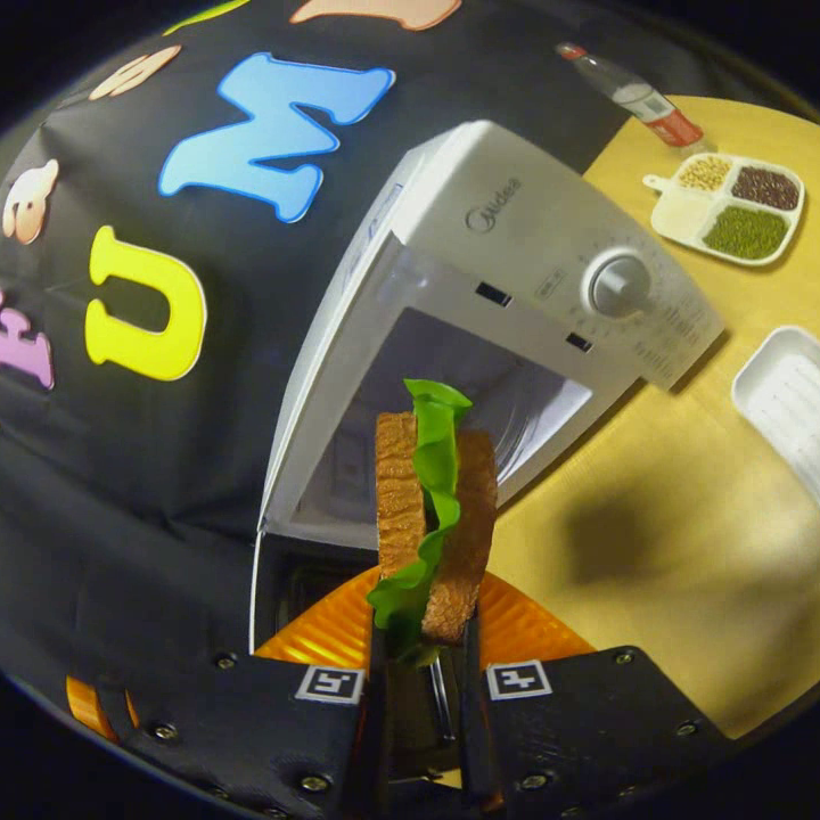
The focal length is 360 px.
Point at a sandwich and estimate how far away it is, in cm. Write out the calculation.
Location: (433, 457)
Endpoints: (377, 520), (492, 526)
Apparent size = √((492 - 377)² + (526 - 520)²) = 115 px
Real size ≈ 3.6 cm
Depth = focal length · real size / apparent size = 360 · 3.6 / 115 = 11.3 cm
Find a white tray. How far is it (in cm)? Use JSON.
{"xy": [675, 208], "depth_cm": 24.5}
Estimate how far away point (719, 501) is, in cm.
19.4
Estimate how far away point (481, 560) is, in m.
0.104
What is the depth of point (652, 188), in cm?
28.5
